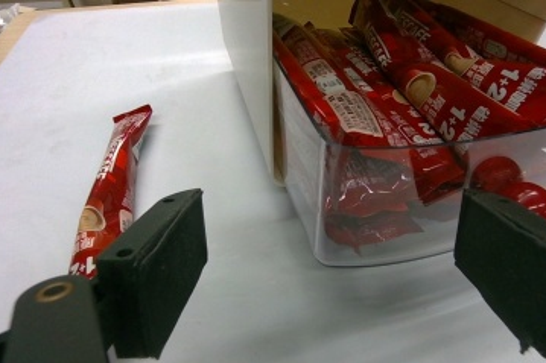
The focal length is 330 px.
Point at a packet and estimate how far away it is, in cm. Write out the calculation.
Pixel: (105, 216)
Opposite edges: (93, 184), (133, 197)
Size in the image = √((133 − 93)² + (197 − 184)²) = 42 px
True size ≈ 1.9 cm
Distance from the camera = focal length × true size / size in the image = 330 × 1.9 / 42 = 14.9 cm
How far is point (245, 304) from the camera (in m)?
0.14
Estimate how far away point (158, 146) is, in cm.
20.3
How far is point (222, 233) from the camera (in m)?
0.16
